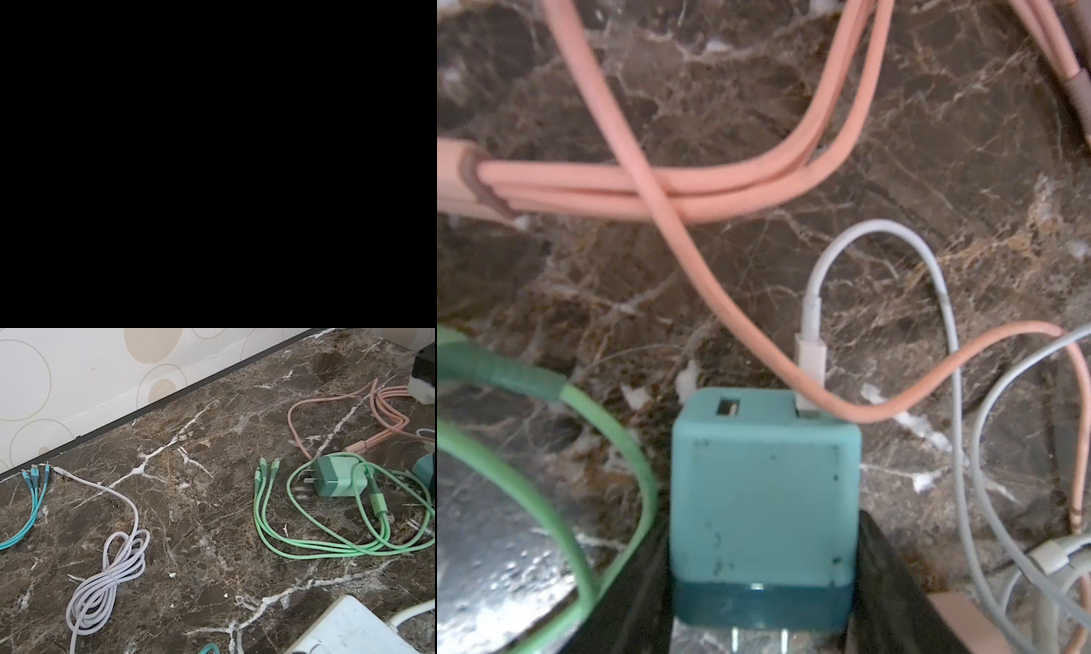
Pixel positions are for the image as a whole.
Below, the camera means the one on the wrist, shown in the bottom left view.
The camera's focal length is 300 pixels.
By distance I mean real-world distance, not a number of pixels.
distance the spot at pixel (x=156, y=356) and the spot at pixel (x=153, y=497)
Tell me briefly.

Around 9.3 inches.

Can you see whether the spot at pixel (x=161, y=551) or the spot at pixel (x=156, y=356) is farther from the camera? Answer in a sentence.

The more distant is the spot at pixel (x=156, y=356).

The spot at pixel (x=153, y=497) and the spot at pixel (x=328, y=644): which one is nearer to the camera? Answer in a sentence.

The closer one is the spot at pixel (x=328, y=644).

